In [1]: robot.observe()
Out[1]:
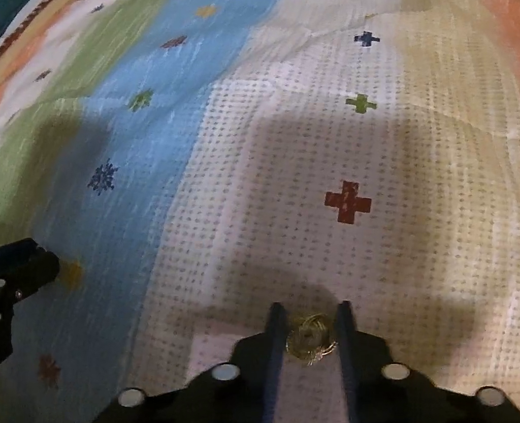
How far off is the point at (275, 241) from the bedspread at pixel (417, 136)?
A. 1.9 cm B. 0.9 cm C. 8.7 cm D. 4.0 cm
C. 8.7 cm
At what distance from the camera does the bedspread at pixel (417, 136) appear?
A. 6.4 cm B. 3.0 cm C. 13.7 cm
C. 13.7 cm
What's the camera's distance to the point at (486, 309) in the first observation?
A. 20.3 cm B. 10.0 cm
B. 10.0 cm
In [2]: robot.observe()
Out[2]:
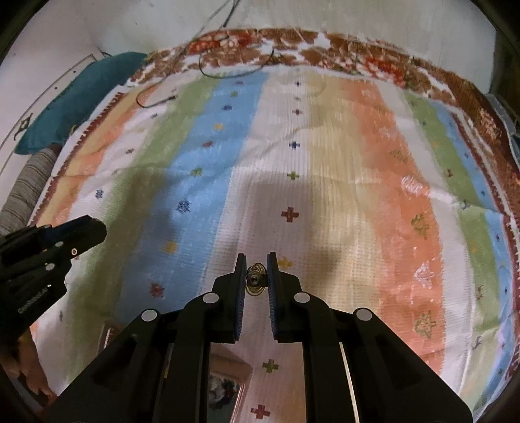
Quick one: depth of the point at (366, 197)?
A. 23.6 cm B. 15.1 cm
A. 23.6 cm
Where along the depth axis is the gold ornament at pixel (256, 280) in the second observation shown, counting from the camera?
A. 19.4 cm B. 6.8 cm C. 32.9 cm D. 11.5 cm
D. 11.5 cm
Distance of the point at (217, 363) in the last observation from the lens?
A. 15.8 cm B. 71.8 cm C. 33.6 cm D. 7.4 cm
A. 15.8 cm
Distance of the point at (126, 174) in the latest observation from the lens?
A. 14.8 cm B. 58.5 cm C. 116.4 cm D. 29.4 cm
D. 29.4 cm
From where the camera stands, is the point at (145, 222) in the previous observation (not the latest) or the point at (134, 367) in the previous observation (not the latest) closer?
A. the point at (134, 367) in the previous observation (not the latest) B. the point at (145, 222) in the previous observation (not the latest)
A. the point at (134, 367) in the previous observation (not the latest)
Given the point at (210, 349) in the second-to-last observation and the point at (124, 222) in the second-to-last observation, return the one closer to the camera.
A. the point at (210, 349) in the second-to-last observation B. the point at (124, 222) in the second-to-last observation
A. the point at (210, 349) in the second-to-last observation
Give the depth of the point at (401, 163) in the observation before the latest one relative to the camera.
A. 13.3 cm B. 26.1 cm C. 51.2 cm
A. 13.3 cm
